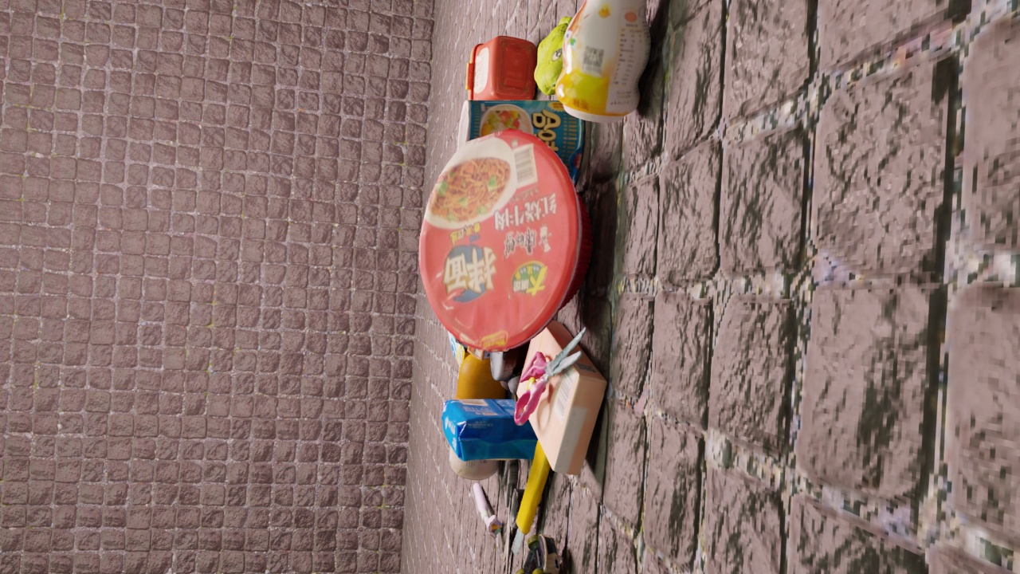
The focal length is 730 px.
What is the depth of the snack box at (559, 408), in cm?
64.6
